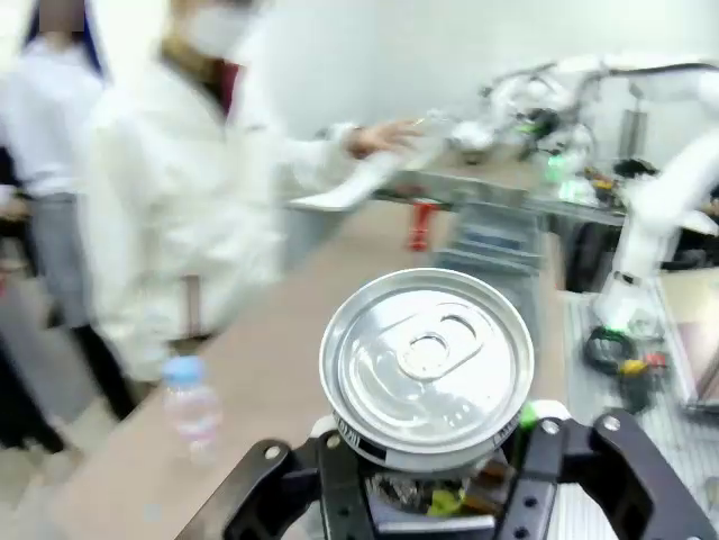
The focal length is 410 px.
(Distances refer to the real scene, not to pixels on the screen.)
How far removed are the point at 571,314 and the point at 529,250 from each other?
235 mm

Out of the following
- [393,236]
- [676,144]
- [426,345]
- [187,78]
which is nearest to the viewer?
[426,345]

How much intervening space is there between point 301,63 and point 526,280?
2078 mm

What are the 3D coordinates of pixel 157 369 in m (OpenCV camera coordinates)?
(-0.404, 0.186, 0.731)

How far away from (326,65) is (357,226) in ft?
6.225

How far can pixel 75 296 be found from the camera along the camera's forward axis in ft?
3.562

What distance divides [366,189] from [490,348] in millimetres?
1362

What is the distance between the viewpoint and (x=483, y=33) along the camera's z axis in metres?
2.690

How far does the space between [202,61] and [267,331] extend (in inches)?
20.60

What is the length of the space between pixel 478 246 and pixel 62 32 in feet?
3.924

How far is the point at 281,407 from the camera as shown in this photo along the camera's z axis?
0.557m

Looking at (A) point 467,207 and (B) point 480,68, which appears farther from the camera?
(B) point 480,68

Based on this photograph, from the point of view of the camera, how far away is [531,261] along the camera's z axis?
2.651 feet

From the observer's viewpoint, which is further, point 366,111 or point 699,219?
point 366,111

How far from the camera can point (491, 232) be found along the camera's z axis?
3.519 ft

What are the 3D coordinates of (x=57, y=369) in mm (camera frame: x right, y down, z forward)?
(-1626, 500, 1725)

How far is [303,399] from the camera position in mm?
575

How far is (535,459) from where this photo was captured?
8.2 cm

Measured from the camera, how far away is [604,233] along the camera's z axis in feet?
6.844

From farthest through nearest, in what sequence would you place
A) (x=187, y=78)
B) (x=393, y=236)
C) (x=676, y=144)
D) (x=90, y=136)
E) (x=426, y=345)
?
(x=676, y=144)
(x=393, y=236)
(x=187, y=78)
(x=90, y=136)
(x=426, y=345)

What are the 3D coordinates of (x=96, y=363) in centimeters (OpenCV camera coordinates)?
(-102.2, 33.8, 132.2)

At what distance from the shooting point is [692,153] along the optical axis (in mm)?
678

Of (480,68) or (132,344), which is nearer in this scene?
(132,344)
